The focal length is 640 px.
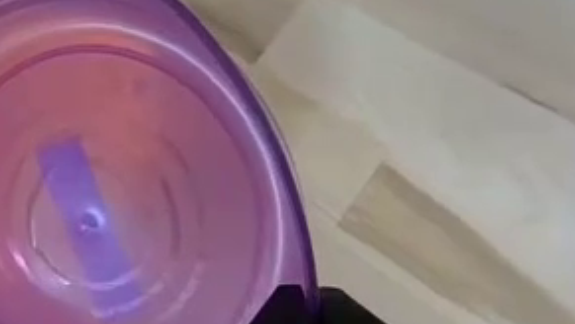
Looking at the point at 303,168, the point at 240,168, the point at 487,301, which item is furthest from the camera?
the point at 303,168

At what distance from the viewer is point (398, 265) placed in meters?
0.246

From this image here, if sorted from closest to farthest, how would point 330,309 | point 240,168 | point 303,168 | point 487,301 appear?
point 330,309 < point 240,168 < point 487,301 < point 303,168

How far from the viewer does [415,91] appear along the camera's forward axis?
270mm

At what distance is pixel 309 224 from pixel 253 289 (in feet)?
0.415

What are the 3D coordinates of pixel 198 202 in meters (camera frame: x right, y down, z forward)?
(-0.019, 0.009, 0.137)

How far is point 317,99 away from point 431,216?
69 millimetres

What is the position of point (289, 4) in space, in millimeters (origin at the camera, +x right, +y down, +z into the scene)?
(0, -70, 296)

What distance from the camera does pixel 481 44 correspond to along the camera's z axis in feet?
0.896

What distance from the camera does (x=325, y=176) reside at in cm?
26.3

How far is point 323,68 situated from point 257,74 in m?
0.029

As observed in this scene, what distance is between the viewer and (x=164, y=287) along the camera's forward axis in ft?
0.453

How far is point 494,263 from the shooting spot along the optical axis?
240 millimetres

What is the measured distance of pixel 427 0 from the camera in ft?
0.934

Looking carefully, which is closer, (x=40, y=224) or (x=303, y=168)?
(x=40, y=224)

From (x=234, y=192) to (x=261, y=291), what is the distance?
0.070ft

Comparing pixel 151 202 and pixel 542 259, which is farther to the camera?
pixel 542 259

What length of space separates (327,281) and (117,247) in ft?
0.399

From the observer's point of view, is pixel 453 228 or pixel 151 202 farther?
pixel 453 228

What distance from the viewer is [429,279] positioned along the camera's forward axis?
0.242 meters

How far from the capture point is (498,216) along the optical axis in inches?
9.69

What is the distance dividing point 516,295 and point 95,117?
0.548 ft

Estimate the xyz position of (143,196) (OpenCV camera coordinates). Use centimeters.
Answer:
(-3.2, 0.8, 14.1)
